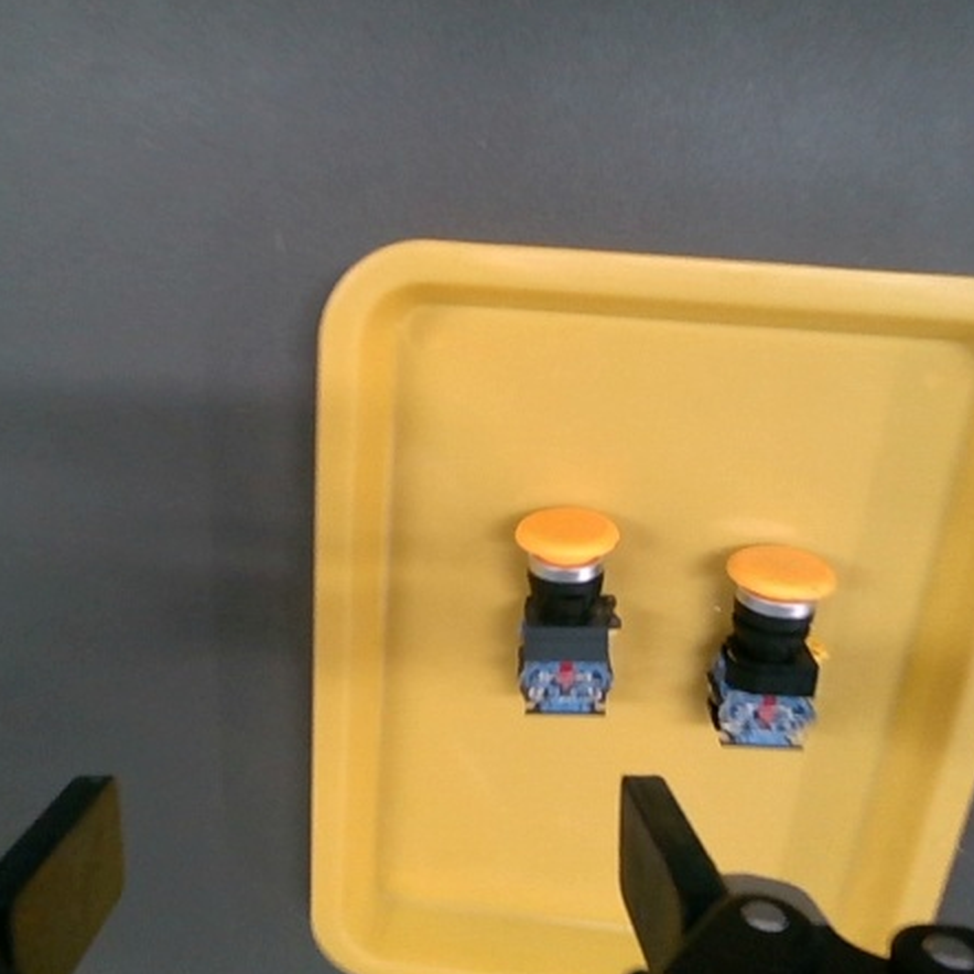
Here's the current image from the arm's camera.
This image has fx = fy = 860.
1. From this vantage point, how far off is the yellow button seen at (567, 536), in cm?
~31.6 cm
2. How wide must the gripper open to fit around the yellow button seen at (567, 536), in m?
~0.037 m
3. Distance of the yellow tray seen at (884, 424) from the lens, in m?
~0.321 m
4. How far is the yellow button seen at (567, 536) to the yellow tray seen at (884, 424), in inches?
~5.1 in
